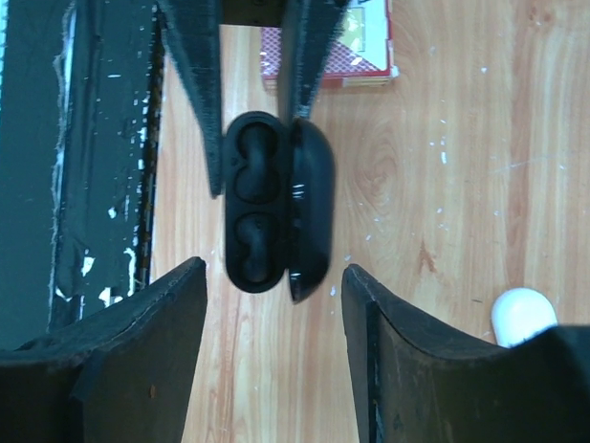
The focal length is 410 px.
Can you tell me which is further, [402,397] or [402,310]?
[402,310]

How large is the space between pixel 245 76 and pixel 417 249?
0.180m

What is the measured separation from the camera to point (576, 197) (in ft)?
0.959

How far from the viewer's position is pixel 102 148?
0.310 m

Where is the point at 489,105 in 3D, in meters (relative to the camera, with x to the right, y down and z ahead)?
(0.140, -0.084, 0.296)

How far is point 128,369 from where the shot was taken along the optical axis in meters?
0.076

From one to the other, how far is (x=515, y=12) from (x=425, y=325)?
0.303 meters

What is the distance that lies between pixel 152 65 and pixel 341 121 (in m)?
0.150

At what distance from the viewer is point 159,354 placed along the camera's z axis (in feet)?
0.304

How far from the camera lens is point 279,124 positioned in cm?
14.4

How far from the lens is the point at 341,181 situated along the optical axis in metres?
0.301

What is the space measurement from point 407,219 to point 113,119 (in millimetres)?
234

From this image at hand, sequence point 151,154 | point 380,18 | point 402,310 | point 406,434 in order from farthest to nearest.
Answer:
1. point 151,154
2. point 380,18
3. point 402,310
4. point 406,434

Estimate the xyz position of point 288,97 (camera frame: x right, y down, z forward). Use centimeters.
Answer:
(-0.2, -4.5, 14.7)

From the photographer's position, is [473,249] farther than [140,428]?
Yes

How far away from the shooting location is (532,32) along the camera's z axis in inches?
11.63

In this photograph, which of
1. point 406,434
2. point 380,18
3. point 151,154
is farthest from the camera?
point 151,154

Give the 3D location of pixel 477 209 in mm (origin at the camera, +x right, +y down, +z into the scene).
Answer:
(131, -9, 296)

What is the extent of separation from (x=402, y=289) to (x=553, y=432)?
26.9 cm

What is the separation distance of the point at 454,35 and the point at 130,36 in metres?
0.243

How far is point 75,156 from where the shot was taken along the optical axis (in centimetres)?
30.9

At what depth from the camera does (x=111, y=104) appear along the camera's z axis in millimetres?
310

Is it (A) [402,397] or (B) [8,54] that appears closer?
(A) [402,397]
